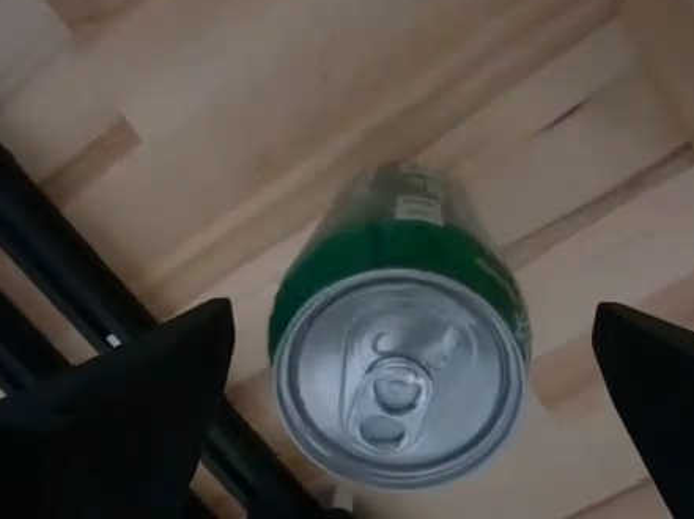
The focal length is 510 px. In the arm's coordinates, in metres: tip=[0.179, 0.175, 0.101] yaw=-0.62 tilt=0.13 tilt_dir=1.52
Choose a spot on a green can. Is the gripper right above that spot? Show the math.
Green can: at (400, 351)
Spot straight below the gripper: (427, 329)
Gap right in the image ≈ -0.005 m
Gap up in the image ≈ -0.003 m
Image right, in the arm's axes = (cos(yaw), sin(yaw)) = (cos(-0.62), sin(-0.62)) = (0.814, -0.581)
Image up, in the arm's axes = (-sin(yaw), cos(yaw)) = (0.581, 0.814)
Move = gap right × image right + gap up × image up = -0.005 × (0.814, -0.581) + (-0.003) × (0.581, 0.814) = (-0.006, 0.000) m
Target = tip + move = (0.179, 0.175) + (-0.006, 0.000) = (0.173, 0.175) m
Distance to move = √((-0.006)² + 0.000²) = 0.006 m
Lined up (within 0.02 m)? 0.006 < 0.02, so yes
